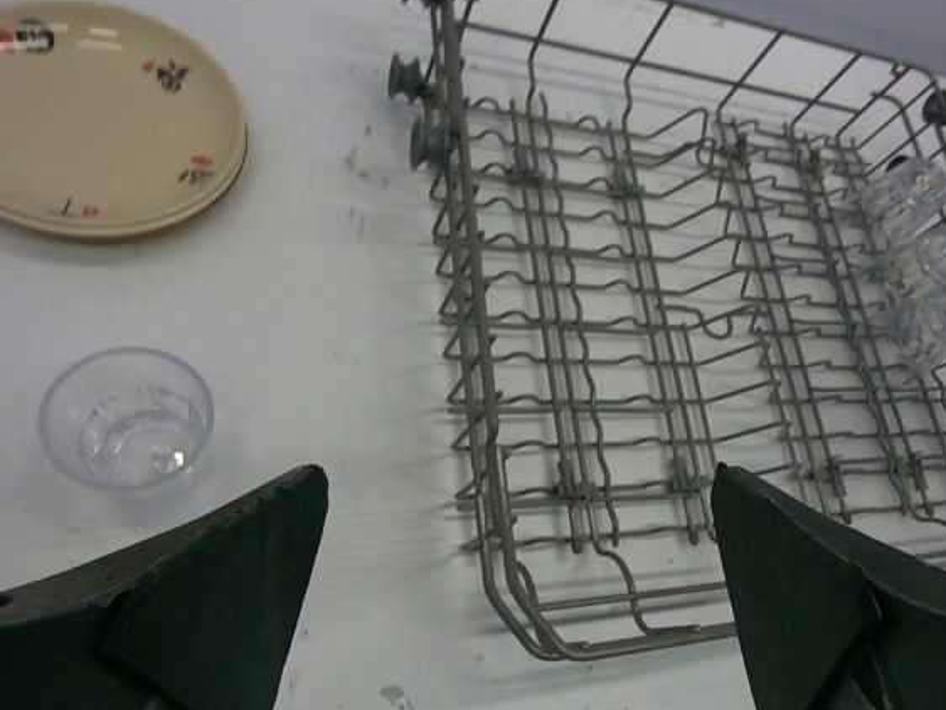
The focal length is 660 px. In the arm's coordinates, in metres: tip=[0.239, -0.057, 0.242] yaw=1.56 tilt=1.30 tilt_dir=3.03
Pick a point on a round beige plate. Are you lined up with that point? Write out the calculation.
Round beige plate: pixel (122, 121)
Going straight down, the gripper lands at: (380, 617)
Error right in the picture ~ -0.176 m
Error up in the picture ~ 0.256 m
Picture right, in the arm's axes = (cos(yaw), sin(yaw)) = (cos(1.56), sin(1.56)) = (0.011, 1.000)
Picture up, in the arm's axes = (-sin(yaw), cos(yaw)) = (-1.000, 0.011)
Move = error right * picture right + error up * picture up = -0.176 * (0.011, 1.000) + 0.256 * (-1.000, 0.011) = (-0.258, -0.173) m
Goal = tip + move = (0.239, -0.057) + (-0.258, -0.173) = (-0.019, -0.230) m
Distance to move = sqrt((-0.258)**2 + (-0.173)**2) = 0.311 m
Lined up (within 0.02 m)? 0.311 >= 0.02, so no
